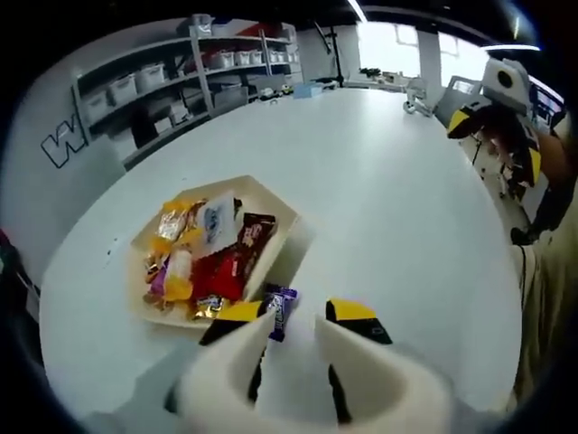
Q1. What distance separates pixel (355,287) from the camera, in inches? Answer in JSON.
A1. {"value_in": 5.8}

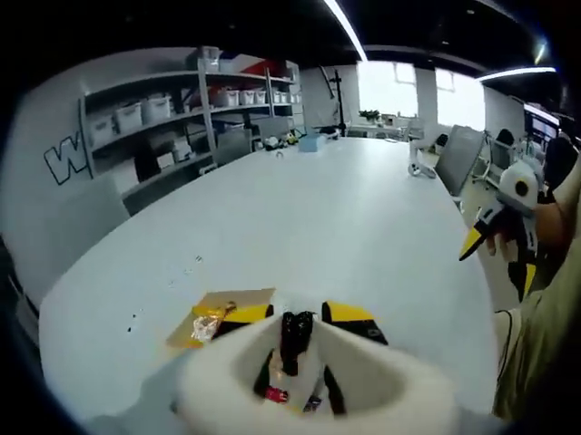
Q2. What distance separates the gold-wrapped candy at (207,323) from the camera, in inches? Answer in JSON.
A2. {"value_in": 8.4}

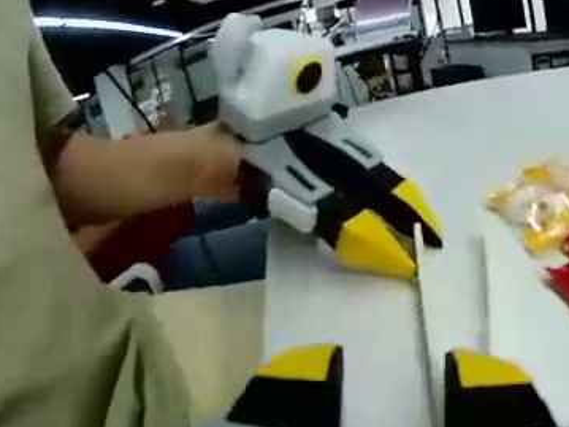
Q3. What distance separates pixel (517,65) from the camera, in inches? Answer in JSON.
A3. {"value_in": 65.1}

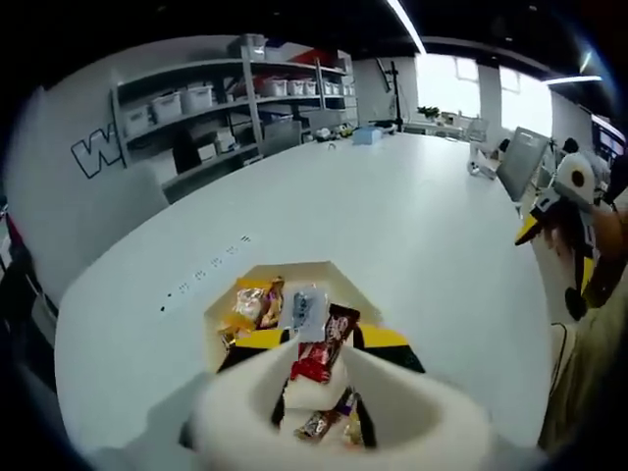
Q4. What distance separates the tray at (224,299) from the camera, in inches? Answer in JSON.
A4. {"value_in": 9.8}

